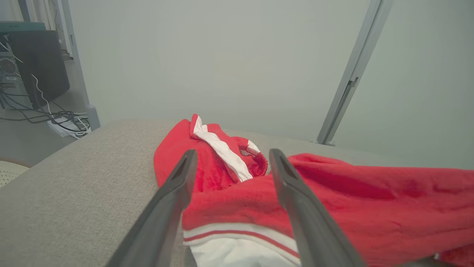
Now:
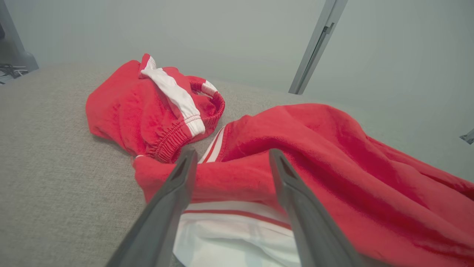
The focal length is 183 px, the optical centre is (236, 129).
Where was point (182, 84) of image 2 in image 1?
[233, 148]
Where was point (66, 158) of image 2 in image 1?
[140, 211]
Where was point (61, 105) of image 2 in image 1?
[131, 160]
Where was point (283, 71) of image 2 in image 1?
[310, 120]
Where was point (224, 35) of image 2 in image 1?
[255, 91]
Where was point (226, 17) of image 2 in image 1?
[258, 77]
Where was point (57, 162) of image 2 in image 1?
[133, 214]
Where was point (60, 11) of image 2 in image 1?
[123, 74]
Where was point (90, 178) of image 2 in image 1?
hidden
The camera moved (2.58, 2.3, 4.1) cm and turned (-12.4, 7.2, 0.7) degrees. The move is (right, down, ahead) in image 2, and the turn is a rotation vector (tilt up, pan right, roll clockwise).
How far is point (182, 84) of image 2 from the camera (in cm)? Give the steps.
In image 1: (233, 148)
Lens distortion: small
Without the rotation = (233, 148) rotated by (12.4, -7.2, -0.7) degrees = (210, 108)
Disparity in x = 210 − 182 = 28 px
Pixels from centre = 210 − 236 = -26 px
Depth = (focal length × move right − pixels from centre × move ahead) / disparity = (183 × 2.58 − (-26) × 4.1) / 28 = (472.14 − (-106.6)) / 28 = 578.74 / 28 = 20.7 cm
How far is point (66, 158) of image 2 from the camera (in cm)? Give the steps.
In image 1: (140, 211)
Lens distortion: too large to triangulate
Estimated depth ≈ 16.9 cm
